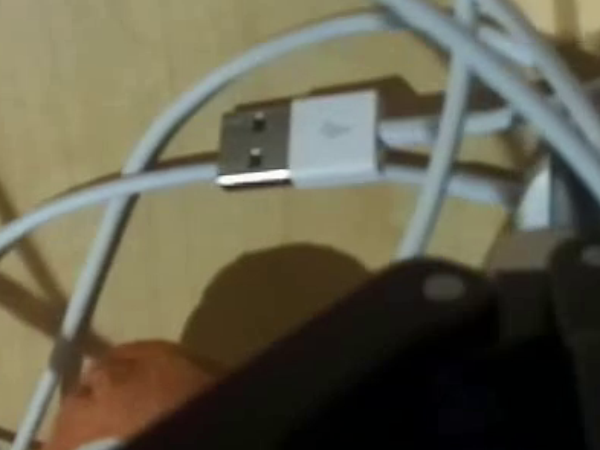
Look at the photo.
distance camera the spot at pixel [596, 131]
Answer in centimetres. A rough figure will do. around 15 cm
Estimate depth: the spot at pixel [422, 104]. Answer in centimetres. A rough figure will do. around 18 cm
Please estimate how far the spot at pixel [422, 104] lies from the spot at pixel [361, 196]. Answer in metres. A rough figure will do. around 0.02 m
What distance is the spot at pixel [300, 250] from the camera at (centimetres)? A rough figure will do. around 19 cm
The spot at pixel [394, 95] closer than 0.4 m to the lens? yes
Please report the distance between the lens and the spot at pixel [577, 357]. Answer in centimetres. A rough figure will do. around 10 cm
